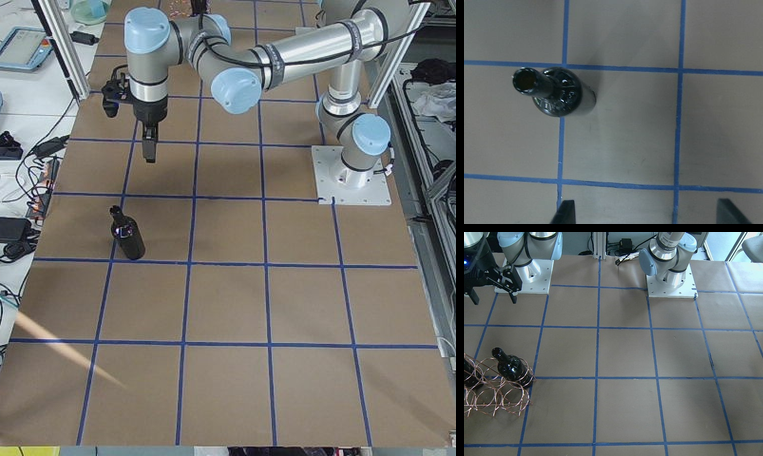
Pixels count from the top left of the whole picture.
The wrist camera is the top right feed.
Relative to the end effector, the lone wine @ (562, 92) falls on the left.
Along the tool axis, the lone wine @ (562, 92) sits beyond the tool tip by 15.9 centimetres.
